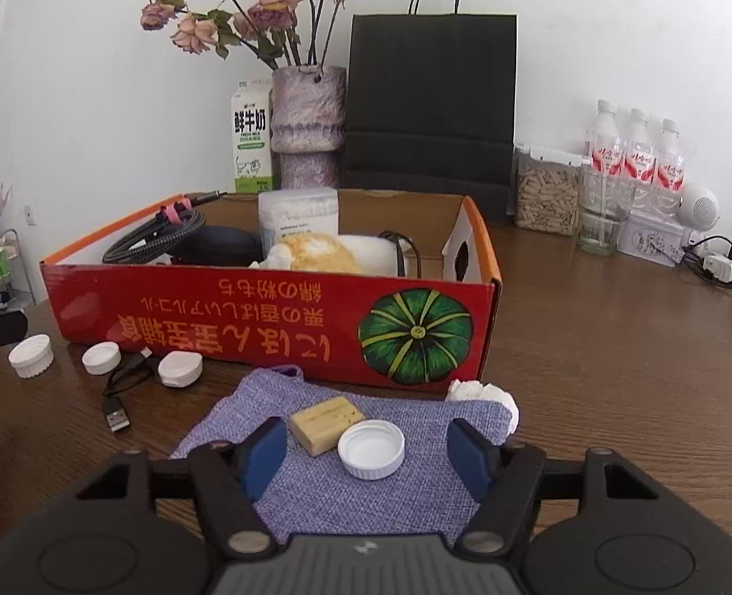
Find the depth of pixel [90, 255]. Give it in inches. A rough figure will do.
11 inches.
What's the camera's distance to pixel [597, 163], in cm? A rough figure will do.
52 centimetres.
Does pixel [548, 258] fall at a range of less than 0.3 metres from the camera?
No.
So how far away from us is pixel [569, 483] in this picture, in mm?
76 millimetres.
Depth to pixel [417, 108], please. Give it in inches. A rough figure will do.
21 inches.
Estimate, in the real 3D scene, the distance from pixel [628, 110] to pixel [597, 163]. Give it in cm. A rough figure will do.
14 centimetres.
